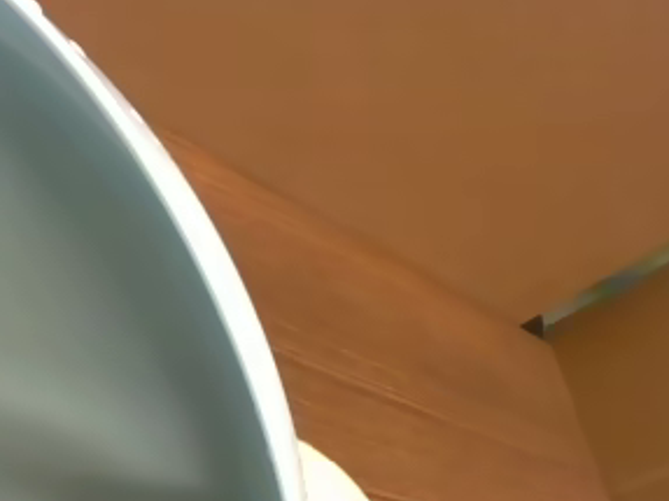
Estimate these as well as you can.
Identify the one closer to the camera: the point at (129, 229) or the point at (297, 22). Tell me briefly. Should be the point at (129, 229).
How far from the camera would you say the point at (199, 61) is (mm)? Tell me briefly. Looks like 516 mm.
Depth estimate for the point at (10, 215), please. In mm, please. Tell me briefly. Roughly 110 mm from the viewpoint.
